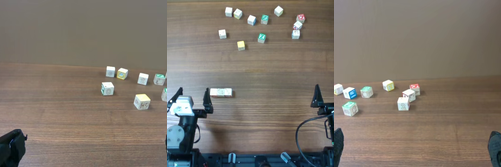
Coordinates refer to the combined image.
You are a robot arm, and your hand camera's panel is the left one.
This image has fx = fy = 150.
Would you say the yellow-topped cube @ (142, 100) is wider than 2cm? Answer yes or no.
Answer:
yes
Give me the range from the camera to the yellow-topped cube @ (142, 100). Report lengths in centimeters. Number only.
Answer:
39.1
